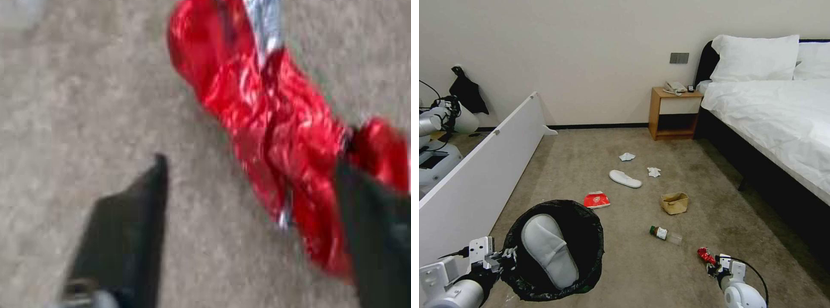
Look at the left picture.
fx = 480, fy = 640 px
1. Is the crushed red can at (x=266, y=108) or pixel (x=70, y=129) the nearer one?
The crushed red can at (x=266, y=108) is closest.
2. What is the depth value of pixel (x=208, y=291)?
0.221 metres.
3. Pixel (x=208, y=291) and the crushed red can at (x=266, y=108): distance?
Around 0.074 metres, point to point.
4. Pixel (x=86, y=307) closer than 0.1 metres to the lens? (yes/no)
Yes.
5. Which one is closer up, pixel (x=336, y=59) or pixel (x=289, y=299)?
Pixel (x=289, y=299), I think.
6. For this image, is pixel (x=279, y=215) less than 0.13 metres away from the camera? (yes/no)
No.
